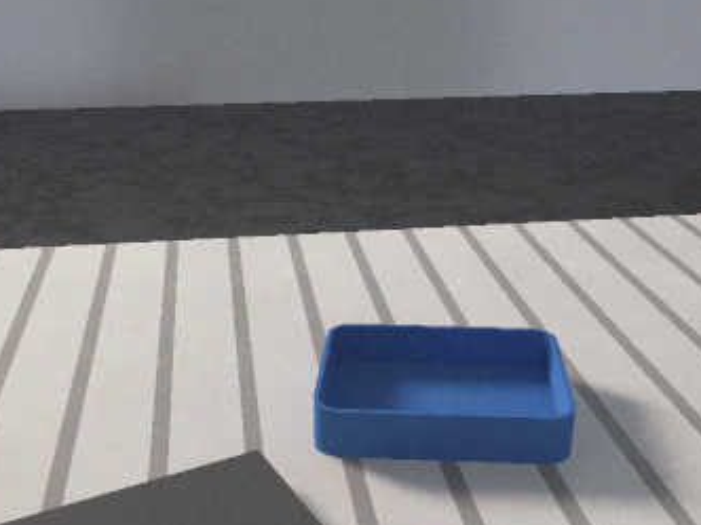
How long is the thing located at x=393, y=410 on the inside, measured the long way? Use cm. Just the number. 7.3
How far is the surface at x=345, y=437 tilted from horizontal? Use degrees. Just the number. 90
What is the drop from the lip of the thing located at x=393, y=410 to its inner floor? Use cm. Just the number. 1.4
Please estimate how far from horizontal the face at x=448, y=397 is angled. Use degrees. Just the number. 0
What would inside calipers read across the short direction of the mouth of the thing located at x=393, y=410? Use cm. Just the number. 5.6
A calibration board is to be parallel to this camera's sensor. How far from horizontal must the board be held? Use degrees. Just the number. 68
